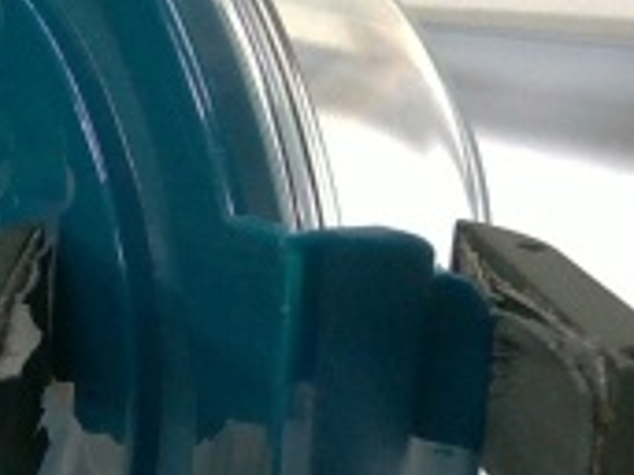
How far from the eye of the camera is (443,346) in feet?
0.27

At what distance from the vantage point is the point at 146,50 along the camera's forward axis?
78 mm

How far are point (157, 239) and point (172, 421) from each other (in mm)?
19

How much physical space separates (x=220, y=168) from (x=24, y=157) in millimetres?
36

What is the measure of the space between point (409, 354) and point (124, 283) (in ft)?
0.10

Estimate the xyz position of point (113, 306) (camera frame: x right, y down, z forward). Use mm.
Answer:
(-22, 7, 83)

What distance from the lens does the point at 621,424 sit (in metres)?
0.07

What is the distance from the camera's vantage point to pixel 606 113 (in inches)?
11.13

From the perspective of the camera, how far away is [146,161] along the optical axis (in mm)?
79

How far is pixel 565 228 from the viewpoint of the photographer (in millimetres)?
265

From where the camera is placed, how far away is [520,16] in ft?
1.00

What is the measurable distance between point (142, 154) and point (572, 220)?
0.21m

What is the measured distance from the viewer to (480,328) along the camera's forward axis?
8.4cm

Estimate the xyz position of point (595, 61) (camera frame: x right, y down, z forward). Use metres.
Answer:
(0.094, -0.061, 0.297)

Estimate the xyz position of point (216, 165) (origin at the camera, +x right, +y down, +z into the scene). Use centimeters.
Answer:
(-0.9, -0.7, 7.3)

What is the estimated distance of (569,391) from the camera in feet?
0.24

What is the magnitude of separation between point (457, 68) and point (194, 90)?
0.861ft
